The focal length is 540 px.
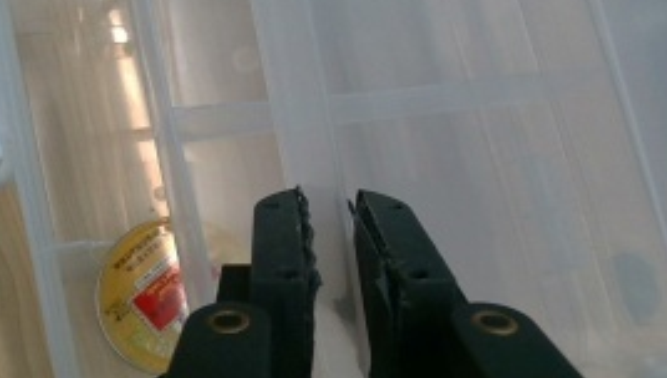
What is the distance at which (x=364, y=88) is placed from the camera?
6.70 inches

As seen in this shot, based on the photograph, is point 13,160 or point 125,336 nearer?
point 13,160

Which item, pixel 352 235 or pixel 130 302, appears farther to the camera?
pixel 130 302

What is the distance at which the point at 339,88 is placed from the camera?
166 millimetres

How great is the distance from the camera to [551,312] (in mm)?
180

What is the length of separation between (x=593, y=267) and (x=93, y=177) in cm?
21.1

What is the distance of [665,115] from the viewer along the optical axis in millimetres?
209

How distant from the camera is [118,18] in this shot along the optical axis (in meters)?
0.270

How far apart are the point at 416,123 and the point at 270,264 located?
0.107 meters

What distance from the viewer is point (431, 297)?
75 mm

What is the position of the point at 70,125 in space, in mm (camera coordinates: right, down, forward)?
(-126, -31, 249)

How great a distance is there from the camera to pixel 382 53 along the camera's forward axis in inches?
6.90

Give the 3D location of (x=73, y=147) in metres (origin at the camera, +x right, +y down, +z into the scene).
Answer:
(-0.124, -0.020, 0.247)

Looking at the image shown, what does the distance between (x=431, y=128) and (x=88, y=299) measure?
0.165m

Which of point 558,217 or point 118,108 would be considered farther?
point 118,108

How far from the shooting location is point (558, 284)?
0.599 ft

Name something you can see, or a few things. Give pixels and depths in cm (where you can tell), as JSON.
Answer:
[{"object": "red label", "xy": [145, 299], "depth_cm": 21.9}, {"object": "clear inner tray", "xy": [499, 125]}]

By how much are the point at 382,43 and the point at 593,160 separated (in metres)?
0.085
